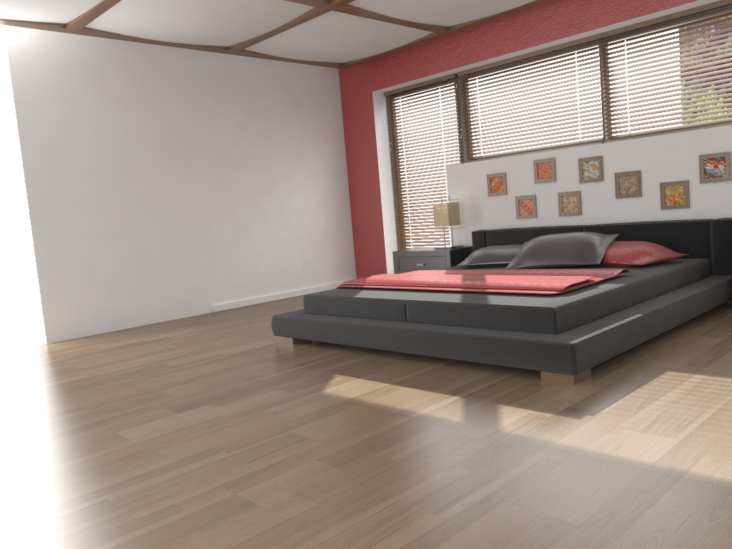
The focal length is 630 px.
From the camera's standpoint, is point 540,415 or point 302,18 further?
point 302,18

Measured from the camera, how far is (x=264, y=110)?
6435mm

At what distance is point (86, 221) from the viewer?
5.22m

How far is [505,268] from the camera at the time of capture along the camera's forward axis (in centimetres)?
473

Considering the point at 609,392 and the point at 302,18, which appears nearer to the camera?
the point at 609,392

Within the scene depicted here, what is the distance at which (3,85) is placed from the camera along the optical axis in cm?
497

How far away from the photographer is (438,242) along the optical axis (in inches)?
261

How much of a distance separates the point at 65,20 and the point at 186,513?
4107mm

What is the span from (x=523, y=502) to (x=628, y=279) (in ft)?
7.40

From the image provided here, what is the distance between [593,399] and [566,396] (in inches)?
4.3

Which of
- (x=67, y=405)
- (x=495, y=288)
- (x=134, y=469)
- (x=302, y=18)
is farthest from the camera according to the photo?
(x=302, y=18)

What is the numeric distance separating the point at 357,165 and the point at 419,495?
18.5ft

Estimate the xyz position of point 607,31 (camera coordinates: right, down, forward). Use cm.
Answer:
(194, -196, 509)

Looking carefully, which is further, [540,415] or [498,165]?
[498,165]

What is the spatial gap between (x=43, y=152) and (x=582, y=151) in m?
4.28

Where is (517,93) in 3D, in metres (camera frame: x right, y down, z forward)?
(1.37, -1.65, 5.76)

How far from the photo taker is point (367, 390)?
9.59ft

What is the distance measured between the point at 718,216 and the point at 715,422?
9.09 ft

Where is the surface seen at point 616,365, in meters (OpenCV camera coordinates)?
(1.18, 0.43, 2.99)

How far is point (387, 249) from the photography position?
6.99 metres

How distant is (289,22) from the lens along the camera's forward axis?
5.03 m

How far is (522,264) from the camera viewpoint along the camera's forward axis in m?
4.64

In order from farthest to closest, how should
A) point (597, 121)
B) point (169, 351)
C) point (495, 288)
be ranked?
point (597, 121), point (169, 351), point (495, 288)
